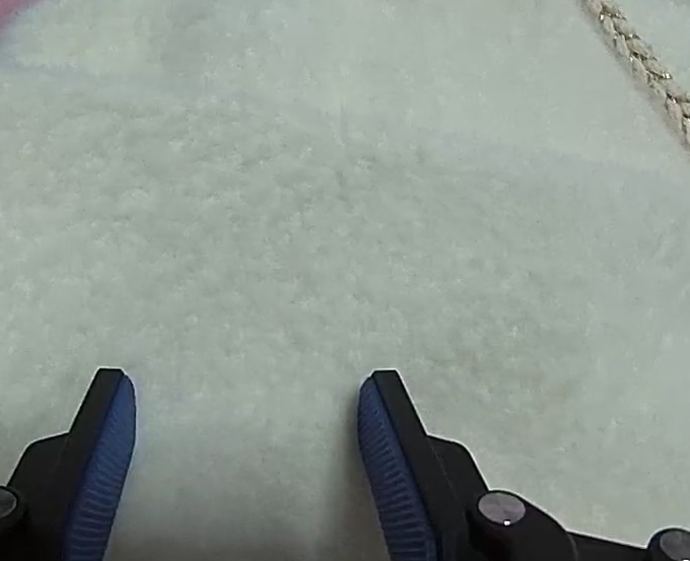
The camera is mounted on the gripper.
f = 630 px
> depth of the surface at (616, 506)
(Unit: millimeters) A rough figure will do.
137 millimeters
> depth of the cream fleece garment at (395, 204)
(Unit: millimeters) A rough figure will do.
151 millimeters
> depth of the surface at (581, 184)
(Unit: millimeters) A rough figure will do.
170 millimeters
> depth of the surface at (323, 72)
(Unit: millimeters) A rough figure will do.
167 millimeters
> depth of the surface at (457, 273)
(Unit: millimeters) A rough figure will do.
148 millimeters
> depth of the surface at (187, 480)
(Unit: millimeters) A rough figure will do.
121 millimeters
> i need the depth for the surface at (444, 510)
(Unit: millimeters) A rough figure will do.
82 millimeters
